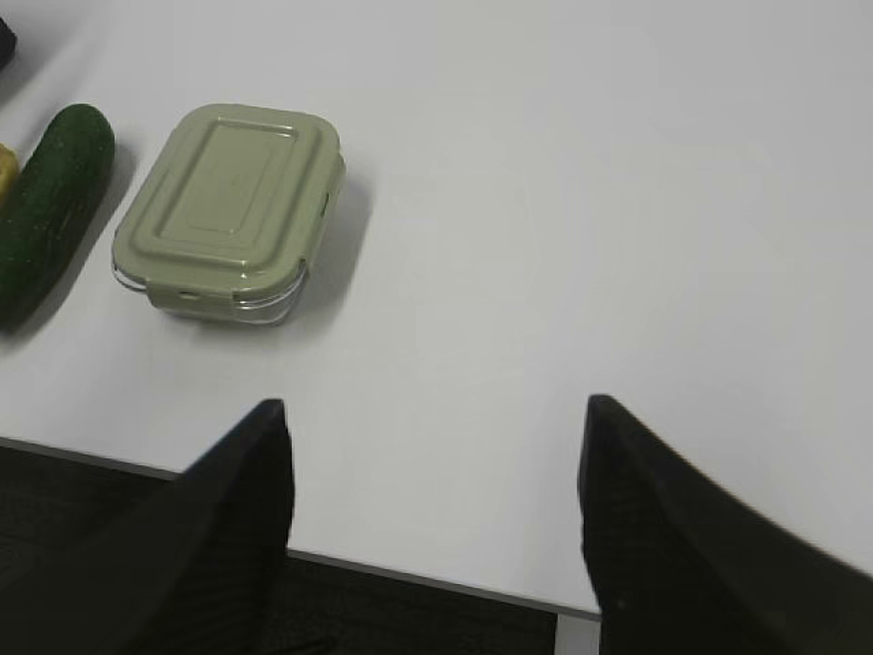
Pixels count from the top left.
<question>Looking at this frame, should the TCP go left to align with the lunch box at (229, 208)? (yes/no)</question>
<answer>Yes.</answer>
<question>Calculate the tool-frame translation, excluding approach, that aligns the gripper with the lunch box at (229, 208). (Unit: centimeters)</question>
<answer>10.7 cm left / 3.3 cm down.</answer>
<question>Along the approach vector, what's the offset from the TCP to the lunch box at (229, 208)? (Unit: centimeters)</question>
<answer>Around 26.3 cm.</answer>
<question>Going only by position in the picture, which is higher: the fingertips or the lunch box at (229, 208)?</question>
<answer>The lunch box at (229, 208).</answer>
